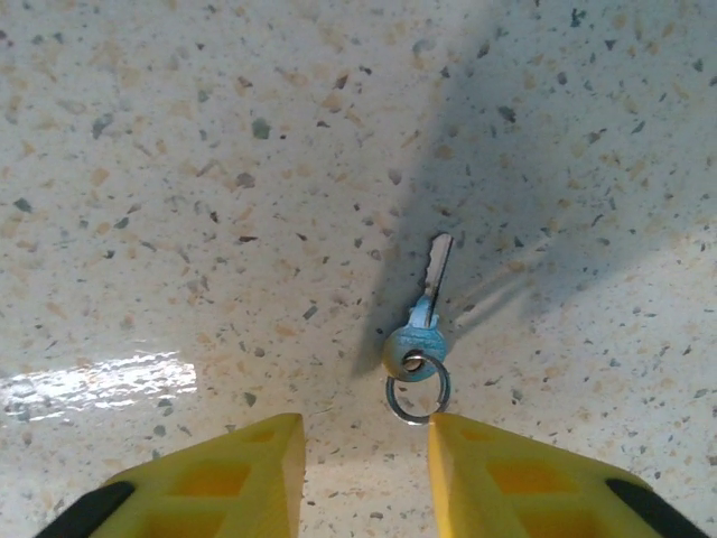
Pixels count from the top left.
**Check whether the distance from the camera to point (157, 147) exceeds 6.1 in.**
No

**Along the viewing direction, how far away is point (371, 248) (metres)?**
0.093 m

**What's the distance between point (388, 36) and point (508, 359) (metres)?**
0.076 m

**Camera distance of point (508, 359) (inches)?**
4.1 in

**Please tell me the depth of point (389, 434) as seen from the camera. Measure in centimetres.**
10.5 cm

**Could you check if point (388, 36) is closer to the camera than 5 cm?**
No

